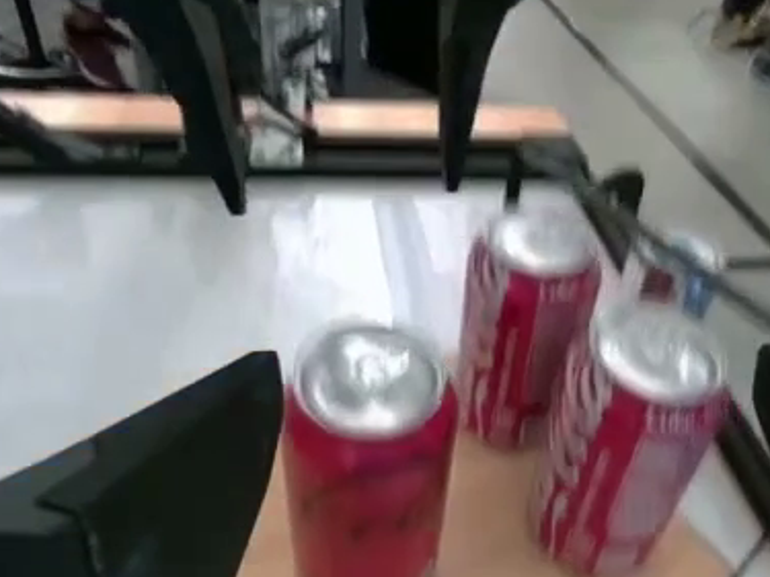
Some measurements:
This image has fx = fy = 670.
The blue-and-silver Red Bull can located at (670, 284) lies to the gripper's right.
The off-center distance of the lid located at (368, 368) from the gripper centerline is 4.0 cm to the left.
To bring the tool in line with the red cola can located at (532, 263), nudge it right.
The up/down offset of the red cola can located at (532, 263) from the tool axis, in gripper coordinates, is 4.4 cm down.
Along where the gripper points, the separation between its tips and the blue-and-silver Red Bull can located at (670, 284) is 25.9 cm.
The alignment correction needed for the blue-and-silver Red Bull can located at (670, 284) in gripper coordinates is 11.5 cm to the right and 8.1 cm down.
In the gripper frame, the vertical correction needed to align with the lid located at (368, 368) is 5.8 cm down.
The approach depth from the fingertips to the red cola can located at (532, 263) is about 19.0 cm.
